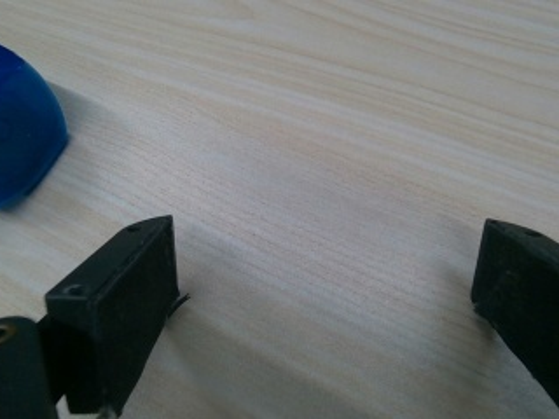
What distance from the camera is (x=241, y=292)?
10.2cm

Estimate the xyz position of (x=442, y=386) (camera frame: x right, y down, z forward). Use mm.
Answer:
(39, 43, 90)

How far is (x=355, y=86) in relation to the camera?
0.458ft

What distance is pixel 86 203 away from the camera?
0.384 feet

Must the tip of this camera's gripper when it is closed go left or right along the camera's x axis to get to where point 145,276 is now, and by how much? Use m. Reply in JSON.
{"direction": "left", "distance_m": 0.037}

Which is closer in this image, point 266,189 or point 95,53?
point 266,189

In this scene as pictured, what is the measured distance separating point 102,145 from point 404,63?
0.375ft

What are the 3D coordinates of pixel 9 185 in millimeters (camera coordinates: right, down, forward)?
(-78, -7, 111)

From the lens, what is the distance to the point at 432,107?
0.134m

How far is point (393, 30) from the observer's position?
0.509 feet

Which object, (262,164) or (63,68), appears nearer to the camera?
(262,164)

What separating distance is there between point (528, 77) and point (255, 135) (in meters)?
0.106

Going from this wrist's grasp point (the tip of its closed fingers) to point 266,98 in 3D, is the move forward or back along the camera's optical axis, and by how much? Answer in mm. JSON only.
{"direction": "forward", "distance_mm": 25}

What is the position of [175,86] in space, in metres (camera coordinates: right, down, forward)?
(-0.038, -0.046, 0.141)

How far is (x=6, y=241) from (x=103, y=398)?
7.4 cm

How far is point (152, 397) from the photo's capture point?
0.297 feet

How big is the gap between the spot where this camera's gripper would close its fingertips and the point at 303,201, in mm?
10

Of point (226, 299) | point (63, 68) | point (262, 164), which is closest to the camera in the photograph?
point (226, 299)

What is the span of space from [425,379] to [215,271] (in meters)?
0.060

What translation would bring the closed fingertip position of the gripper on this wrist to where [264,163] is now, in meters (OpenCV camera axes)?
(-0.016, -0.021, 0.011)

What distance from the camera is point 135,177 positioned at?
0.398ft

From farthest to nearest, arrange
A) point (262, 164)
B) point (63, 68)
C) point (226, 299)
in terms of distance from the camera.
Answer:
point (63, 68) > point (262, 164) > point (226, 299)

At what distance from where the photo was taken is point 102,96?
0.139 meters

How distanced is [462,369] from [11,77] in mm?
140

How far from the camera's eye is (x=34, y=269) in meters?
0.107

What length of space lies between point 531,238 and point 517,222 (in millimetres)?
43
